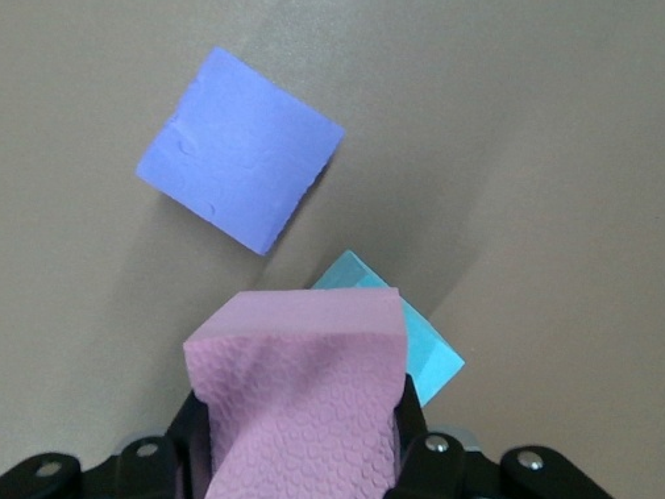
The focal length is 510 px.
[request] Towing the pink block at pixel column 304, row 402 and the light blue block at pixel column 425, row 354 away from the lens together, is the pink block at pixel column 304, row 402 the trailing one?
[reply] yes
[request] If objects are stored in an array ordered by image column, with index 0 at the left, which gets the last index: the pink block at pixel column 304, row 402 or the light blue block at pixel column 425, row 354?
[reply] the light blue block
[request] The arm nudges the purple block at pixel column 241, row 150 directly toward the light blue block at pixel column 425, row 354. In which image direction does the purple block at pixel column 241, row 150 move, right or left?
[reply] right
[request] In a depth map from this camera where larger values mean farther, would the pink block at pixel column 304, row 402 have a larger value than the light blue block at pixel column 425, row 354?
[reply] no
